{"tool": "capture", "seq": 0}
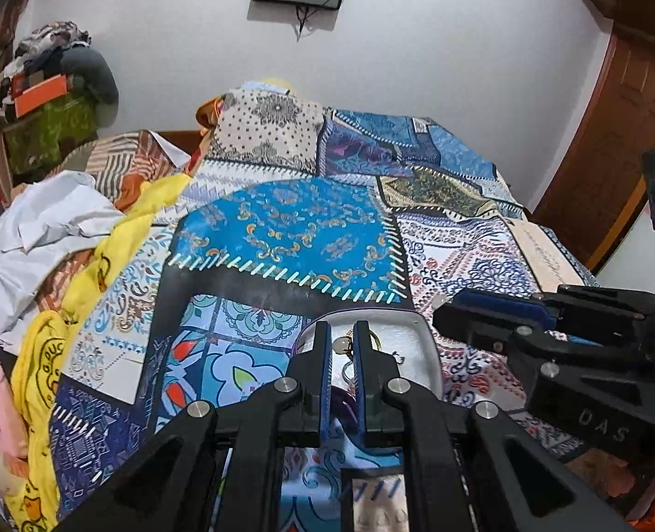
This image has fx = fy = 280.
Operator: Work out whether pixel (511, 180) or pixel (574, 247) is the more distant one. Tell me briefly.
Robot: It would be pixel (511, 180).
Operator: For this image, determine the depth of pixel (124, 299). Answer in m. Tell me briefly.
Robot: It's roughly 0.199m from the lens.
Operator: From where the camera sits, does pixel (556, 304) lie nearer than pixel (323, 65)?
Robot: yes
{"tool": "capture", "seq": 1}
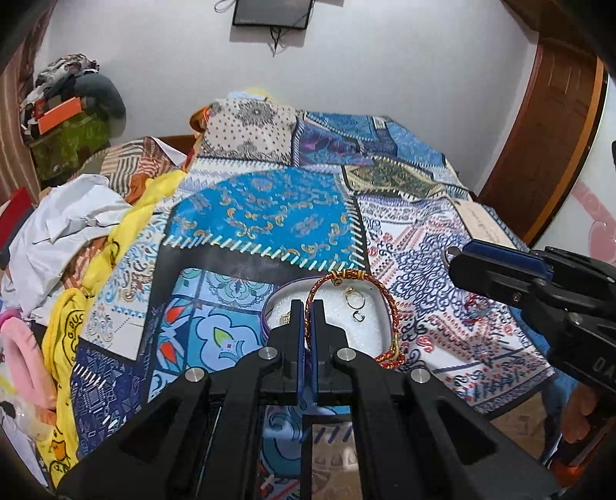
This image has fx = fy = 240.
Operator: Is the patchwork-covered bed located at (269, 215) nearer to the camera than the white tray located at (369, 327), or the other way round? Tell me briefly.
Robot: The white tray, I think.
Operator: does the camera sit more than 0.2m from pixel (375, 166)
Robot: yes
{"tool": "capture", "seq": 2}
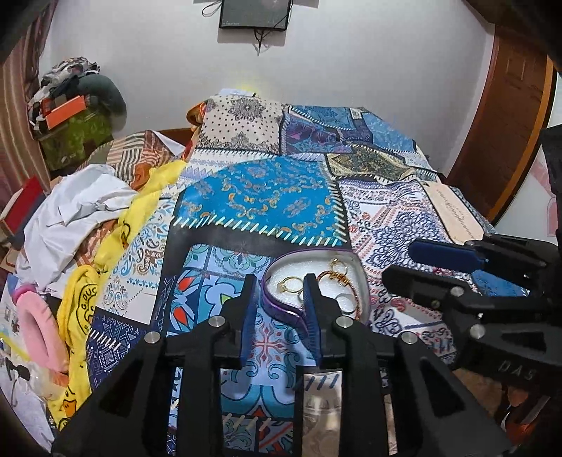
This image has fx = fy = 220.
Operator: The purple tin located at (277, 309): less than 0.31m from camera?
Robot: yes
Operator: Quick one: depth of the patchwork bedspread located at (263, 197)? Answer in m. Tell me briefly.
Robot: The depth is 0.297m.
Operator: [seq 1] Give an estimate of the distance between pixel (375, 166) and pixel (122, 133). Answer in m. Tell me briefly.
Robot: Around 1.636m, point to point.
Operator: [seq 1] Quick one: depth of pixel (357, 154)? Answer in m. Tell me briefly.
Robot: Around 0.603m.
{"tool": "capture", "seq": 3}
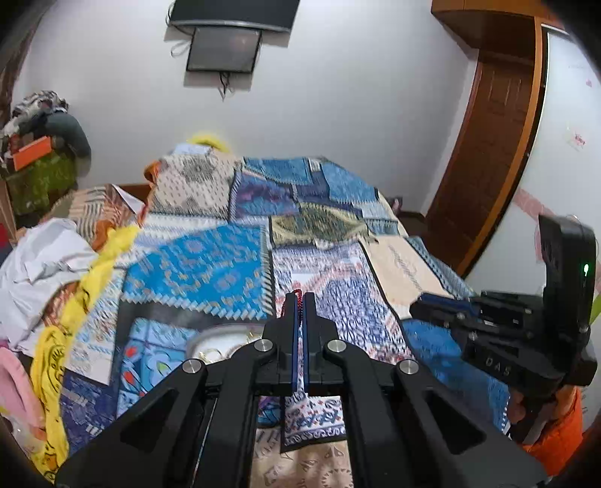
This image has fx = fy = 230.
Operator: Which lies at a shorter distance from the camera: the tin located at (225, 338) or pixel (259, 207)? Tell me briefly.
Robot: The nearer one is the tin located at (225, 338).
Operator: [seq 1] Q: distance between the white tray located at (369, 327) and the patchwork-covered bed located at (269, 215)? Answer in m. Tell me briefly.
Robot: Straight line: 0.169m.
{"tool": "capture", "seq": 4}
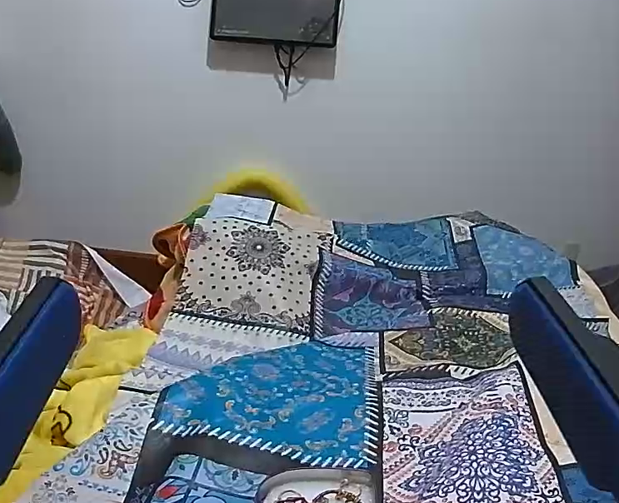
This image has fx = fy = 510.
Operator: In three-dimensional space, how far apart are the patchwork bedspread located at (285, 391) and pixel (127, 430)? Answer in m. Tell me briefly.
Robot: approx 0.178m
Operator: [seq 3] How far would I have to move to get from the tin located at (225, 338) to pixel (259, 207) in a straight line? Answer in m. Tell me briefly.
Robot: I get 0.474m.
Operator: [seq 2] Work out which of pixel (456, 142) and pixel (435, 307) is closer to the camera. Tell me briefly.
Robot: I'd say pixel (435, 307).
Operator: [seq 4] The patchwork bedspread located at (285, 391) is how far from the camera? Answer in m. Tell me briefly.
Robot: About 0.560m from the camera.
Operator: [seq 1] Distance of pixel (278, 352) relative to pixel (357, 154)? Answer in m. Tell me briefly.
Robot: Estimated: 0.616m.
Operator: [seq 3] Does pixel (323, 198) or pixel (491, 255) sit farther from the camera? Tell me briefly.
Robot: Pixel (491, 255).
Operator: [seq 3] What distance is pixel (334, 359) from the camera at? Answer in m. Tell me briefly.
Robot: Roughly 0.074m from the viewpoint.
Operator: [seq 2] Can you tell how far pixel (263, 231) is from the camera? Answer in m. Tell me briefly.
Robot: Roughly 0.249m.
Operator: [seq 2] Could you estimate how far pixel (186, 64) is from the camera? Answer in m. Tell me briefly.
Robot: The depth is 0.985m.
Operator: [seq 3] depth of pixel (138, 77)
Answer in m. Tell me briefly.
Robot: Depth: 0.849m.
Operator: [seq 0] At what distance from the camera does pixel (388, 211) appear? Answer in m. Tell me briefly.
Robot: That's 0.360m.
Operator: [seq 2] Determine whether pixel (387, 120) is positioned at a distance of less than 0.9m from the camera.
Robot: no
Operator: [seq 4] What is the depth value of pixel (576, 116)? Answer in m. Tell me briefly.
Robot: 1.685m or so.
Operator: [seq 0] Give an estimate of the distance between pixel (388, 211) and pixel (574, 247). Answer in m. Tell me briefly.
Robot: Roughly 1.890m in a straight line.
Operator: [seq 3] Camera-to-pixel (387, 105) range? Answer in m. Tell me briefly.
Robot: Estimated at 1.446m.
